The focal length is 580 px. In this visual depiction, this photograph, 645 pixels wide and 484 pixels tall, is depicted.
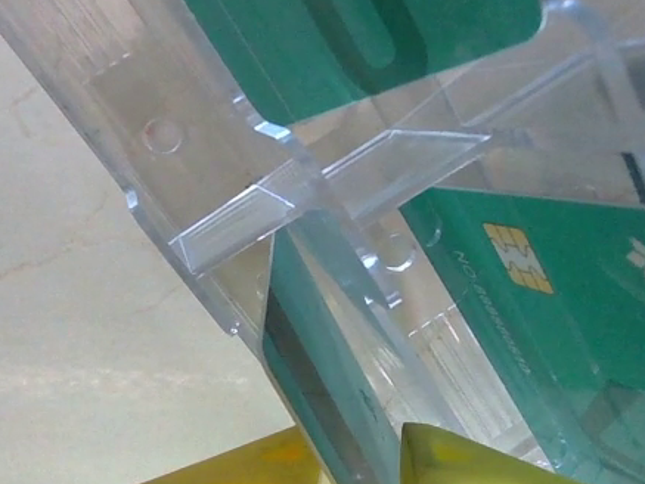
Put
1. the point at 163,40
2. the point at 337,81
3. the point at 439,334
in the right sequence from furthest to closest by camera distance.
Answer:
the point at 439,334 > the point at 163,40 > the point at 337,81

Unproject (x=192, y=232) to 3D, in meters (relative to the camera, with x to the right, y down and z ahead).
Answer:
(-0.026, -0.002, 0.118)

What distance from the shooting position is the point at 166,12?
106 mm

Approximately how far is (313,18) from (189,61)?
5.0 cm

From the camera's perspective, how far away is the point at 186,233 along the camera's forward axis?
118 millimetres

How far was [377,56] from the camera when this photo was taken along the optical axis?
0.063 m

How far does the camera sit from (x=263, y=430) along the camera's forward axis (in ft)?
0.442

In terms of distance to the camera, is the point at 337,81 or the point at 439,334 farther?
the point at 439,334

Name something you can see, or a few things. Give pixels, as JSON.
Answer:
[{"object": "clear plastic tray", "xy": [230, 216]}, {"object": "teal credit card", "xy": [334, 391]}]

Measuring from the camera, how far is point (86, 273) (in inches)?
4.65

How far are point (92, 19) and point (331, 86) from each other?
0.189ft

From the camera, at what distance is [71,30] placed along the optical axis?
10.5cm

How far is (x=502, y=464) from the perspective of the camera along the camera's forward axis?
0.075 metres

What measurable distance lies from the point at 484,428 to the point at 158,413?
0.256ft

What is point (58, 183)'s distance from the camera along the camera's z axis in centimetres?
11.2

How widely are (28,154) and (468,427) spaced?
11.4cm

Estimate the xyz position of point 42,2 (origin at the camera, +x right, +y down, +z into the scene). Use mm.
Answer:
(-48, -42, 103)

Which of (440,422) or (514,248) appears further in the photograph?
(440,422)
